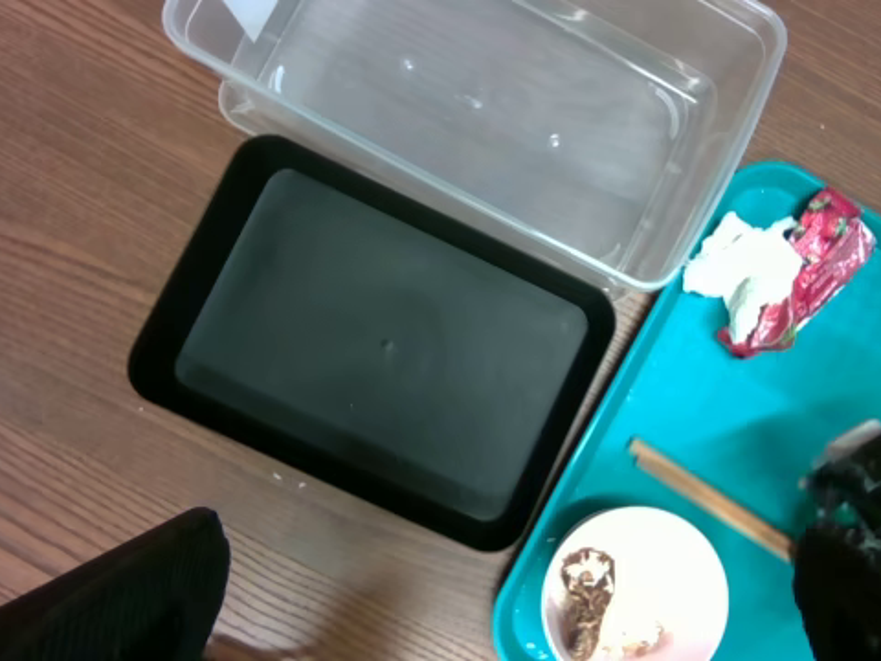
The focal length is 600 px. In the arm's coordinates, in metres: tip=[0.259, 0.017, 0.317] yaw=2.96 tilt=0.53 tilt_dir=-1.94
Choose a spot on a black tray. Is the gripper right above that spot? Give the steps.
Black tray: pixel (368, 340)
Where the gripper would land: (461, 412)
Offset right in the image ≈ -0.065 m
Offset up in the image ≈ 0.049 m
Image right, in the arm's axes = (cos(yaw), sin(yaw)) = (cos(2.96), sin(2.96)) = (-0.984, 0.181)
Image up, in the arm's axes = (-sin(yaw), cos(yaw)) = (-0.181, -0.984)
Move = offset right * image right + offset up * image up = -0.065 * (-0.984, 0.181) + 0.049 * (-0.181, -0.984) = (0.055, -0.060) m
New position = tip + move = (0.259, 0.017) + (0.055, -0.060) = (0.314, -0.043) m
Distance to move = sqrt(0.055^2 + (-0.060)^2) = 0.081 m
Lined up (within 0.02 m)? 0.081 >= 0.02, so no
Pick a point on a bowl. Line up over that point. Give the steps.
Bowl: pixel (669, 570)
Where the gripper would land: (461, 412)
Offset right in the image ≈ 0.140 m
Offset up in the image ≈ -0.103 m
Image right, in the arm's axes = (cos(yaw), sin(yaw)) = (cos(2.96), sin(2.96)) = (-0.984, 0.181)
Image up, in the arm's axes = (-sin(yaw), cos(yaw)) = (-0.181, -0.984)
Move = offset right * image right + offset up * image up = 0.140 * (-0.984, 0.181) + (-0.103) * (-0.181, -0.984) = (-0.119, 0.127) m
New position = tip + move = (0.259, 0.017) + (-0.119, 0.127) = (0.140, 0.144) m
Distance to move = sqrt((-0.119)^2 + 0.127^2) = 0.174 m
Already lined up (within 0.02 m)? 0.174 >= 0.02, so no
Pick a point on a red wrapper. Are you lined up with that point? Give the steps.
Red wrapper: pixel (832, 239)
Where the gripper would land: (461, 412)
Offset right in the image ≈ 0.260 m
Offset up in the image ≈ 0.125 m
Image right, in the arm's axes = (cos(yaw), sin(yaw)) = (cos(2.96), sin(2.96)) = (-0.984, 0.181)
Image up, in the arm's axes = (-sin(yaw), cos(yaw)) = (-0.181, -0.984)
Move = offset right * image right + offset up * image up = 0.260 * (-0.984, 0.181) + 0.125 * (-0.181, -0.984) = (-0.278, -0.076) m
New position = tip + move = (0.259, 0.017) + (-0.278, -0.076) = (-0.019, -0.059) m
Distance to move = sqrt((-0.278)^2 + (-0.076)^2) = 0.288 m
Lined up (within 0.02 m)? 0.288 >= 0.02, so no
